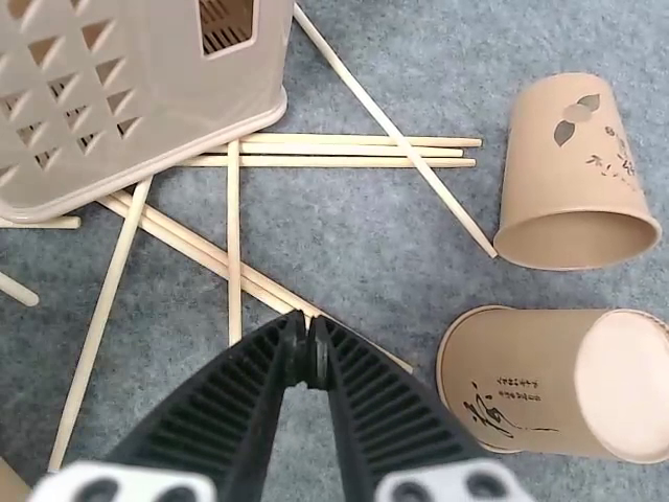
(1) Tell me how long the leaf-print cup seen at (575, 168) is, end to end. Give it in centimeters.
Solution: 10.4
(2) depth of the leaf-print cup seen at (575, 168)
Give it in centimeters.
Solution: 21.7
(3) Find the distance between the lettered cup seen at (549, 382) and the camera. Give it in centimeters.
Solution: 17.1
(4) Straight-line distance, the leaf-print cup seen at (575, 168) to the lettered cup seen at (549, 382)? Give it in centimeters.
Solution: 10.1
